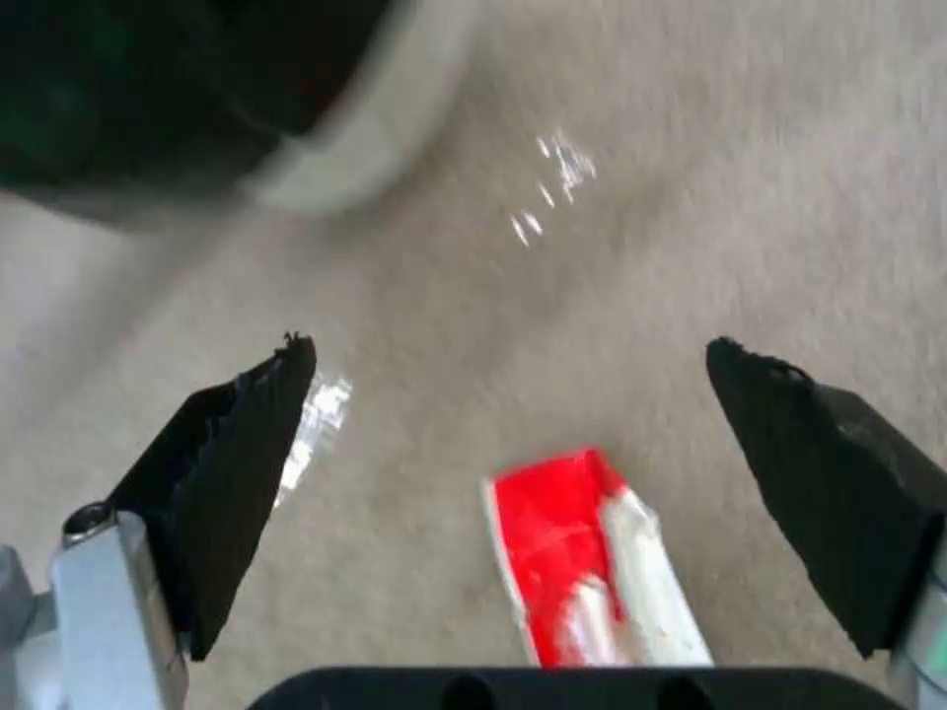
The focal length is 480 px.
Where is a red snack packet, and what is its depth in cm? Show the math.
Location: (581, 556)
Opposite edges: (510, 603), (665, 548)
Span in pixels = sqrt((665 - 510)^2 + (603 - 548)^2) = 164 px
Actual span ≈ 8.6 cm
Depth = focal length * actual span / span in pixels = 480 * 8.6 / 164 = 25.2 cm
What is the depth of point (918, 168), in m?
0.289
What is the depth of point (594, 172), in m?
0.340
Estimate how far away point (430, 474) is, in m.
0.316
